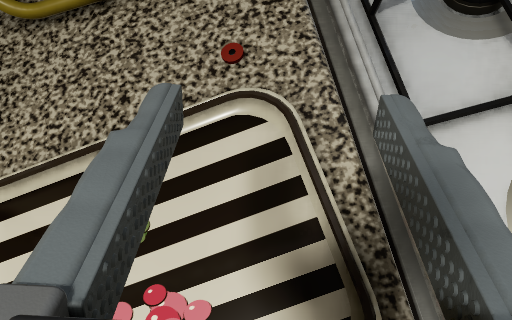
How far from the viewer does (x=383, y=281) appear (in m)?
0.32

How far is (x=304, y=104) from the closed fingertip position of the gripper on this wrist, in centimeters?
23.0

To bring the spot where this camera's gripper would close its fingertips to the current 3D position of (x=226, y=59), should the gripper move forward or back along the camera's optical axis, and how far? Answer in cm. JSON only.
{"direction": "forward", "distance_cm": 25.5}

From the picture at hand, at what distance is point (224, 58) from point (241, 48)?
19 mm

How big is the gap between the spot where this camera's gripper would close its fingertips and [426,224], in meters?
0.07

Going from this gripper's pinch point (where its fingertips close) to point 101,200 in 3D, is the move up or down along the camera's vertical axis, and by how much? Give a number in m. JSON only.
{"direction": "down", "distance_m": 0.028}

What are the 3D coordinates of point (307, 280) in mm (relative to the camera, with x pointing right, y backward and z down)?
(38, -328, 88)

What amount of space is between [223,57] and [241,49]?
19 millimetres

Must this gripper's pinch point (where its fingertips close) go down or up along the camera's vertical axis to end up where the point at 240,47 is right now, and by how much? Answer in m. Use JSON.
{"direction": "up", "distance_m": 0.088}

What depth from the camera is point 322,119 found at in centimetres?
38.3

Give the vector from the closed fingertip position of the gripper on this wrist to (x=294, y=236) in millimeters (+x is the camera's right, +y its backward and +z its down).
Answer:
(21, -176, 77)

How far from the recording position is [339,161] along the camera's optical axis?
36.5 centimetres

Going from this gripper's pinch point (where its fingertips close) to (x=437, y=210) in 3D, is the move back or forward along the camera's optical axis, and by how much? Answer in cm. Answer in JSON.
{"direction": "back", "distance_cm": 6.1}

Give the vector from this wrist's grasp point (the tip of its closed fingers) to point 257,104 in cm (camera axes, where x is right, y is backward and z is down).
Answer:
(-0.7, -22.4, -3.0)

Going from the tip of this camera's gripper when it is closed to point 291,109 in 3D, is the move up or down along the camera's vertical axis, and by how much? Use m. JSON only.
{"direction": "up", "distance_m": 0.023}

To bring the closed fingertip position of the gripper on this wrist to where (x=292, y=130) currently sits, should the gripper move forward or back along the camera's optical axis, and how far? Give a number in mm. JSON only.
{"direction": "forward", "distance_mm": 196}

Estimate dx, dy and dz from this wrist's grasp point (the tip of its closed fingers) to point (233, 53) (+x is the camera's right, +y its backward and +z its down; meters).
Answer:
(-0.030, -0.256, -0.081)

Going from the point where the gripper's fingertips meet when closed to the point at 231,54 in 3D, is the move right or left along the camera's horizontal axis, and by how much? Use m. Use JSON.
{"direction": "left", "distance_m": 0.032}

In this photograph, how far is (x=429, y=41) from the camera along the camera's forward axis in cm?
40.9

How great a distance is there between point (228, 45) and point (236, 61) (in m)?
0.02
